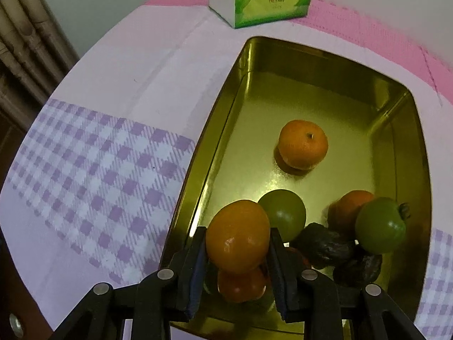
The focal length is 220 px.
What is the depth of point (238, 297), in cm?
11.8
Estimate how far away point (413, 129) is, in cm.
14.7
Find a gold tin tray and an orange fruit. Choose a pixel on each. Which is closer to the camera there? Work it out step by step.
Gold tin tray: at (277, 82), depth ≈ 20.7 cm
Orange fruit: at (238, 234), depth ≈ 9.6 cm
Depths: 9.6 < 20.7
Closer: orange fruit
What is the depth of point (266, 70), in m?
0.207
